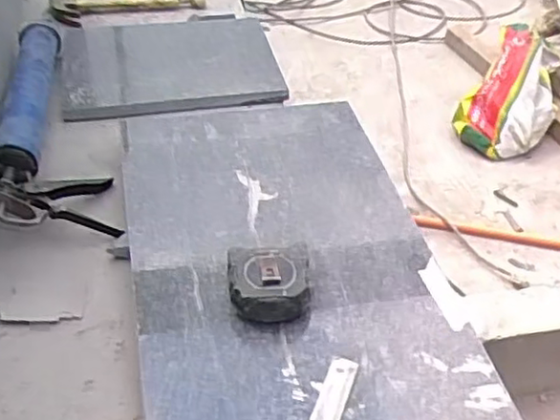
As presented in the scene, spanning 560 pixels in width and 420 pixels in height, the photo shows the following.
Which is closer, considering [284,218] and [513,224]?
[284,218]

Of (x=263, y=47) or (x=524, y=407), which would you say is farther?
(x=524, y=407)

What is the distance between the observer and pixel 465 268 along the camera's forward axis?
1645 millimetres

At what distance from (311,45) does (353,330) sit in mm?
2006

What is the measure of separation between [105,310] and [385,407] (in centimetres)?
31.9

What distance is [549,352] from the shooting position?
1288 millimetres

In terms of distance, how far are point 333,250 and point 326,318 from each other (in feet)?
0.328

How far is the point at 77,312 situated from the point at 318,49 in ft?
6.439

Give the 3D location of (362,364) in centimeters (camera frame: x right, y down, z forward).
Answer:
(7.9, 14.7, 66.2)

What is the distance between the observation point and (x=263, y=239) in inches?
31.07

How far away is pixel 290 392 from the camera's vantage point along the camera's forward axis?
0.636m

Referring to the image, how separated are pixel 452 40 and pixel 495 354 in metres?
1.630

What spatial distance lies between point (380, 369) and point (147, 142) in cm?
45.9

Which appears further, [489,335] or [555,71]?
[555,71]

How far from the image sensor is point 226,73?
3.570ft

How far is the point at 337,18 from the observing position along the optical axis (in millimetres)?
2789

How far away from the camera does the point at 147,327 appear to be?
2.244ft

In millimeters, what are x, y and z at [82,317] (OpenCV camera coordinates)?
(-212, 115, 746)

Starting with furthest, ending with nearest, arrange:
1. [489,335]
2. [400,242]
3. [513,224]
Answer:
[513,224]
[489,335]
[400,242]

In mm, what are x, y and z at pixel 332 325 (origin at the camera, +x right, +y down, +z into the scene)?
(52, 116, 695)

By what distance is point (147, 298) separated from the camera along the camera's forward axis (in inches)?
28.08

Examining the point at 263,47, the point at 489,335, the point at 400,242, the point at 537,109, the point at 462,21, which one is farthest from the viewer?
the point at 462,21

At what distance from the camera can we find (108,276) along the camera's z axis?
79.2cm
